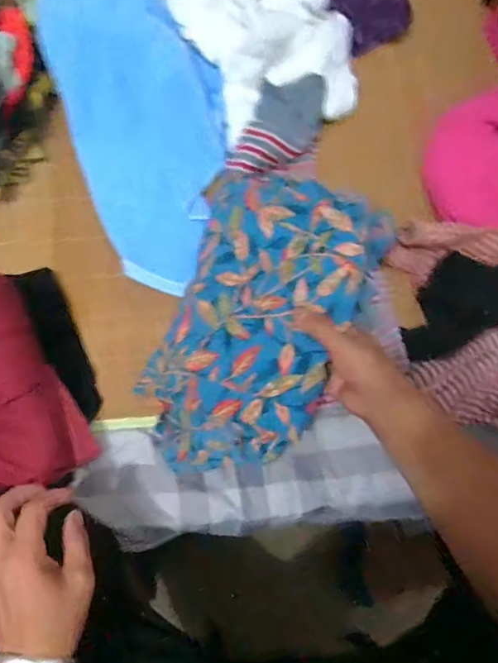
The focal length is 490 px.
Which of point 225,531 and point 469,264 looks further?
point 469,264

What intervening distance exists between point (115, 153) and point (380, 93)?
43.6 cm

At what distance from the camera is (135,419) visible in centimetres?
56.8

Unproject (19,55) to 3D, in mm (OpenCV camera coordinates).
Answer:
(-283, -336, 595)

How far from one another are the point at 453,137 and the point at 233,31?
330 mm

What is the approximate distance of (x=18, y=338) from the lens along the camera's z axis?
1.625ft

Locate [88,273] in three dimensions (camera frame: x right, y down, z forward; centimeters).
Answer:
(-20.8, -7.4, 62.1)

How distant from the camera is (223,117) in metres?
0.669

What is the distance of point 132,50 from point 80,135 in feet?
0.409

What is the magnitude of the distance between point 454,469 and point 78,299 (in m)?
0.457

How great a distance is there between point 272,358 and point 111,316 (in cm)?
23.1

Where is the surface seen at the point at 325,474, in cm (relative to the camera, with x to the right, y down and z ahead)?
(8.8, 17.0, 58.3)

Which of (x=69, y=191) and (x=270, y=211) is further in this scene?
(x=69, y=191)

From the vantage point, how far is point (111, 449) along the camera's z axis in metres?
0.556

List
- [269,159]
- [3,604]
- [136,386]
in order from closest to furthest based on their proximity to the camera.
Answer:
[3,604] < [136,386] < [269,159]

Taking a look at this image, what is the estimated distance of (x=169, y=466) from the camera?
556 mm

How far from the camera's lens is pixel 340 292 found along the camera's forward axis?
1.712ft

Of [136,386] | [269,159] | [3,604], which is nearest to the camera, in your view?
[3,604]

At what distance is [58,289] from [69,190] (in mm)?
140

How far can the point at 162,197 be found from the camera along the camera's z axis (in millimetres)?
655

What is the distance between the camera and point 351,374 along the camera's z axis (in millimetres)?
473

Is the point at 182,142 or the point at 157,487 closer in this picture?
the point at 157,487

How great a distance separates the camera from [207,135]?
0.666m
